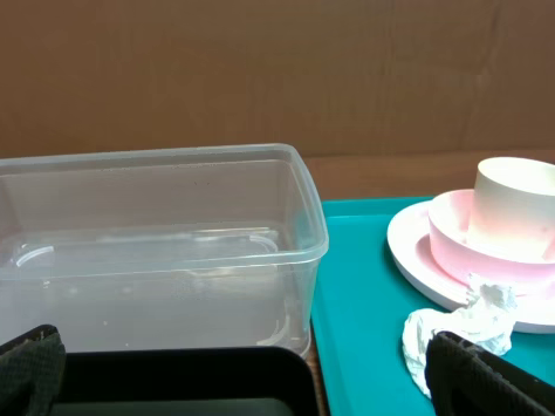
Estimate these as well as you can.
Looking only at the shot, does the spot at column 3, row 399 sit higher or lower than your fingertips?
Lower.
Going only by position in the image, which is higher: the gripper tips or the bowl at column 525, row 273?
The bowl at column 525, row 273.
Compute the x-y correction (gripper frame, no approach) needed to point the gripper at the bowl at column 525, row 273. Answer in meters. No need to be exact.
Right 0.22 m, down 0.10 m.
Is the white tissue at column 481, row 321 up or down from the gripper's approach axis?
Down.
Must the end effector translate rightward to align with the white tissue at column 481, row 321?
Yes.
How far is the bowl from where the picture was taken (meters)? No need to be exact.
0.30 m.
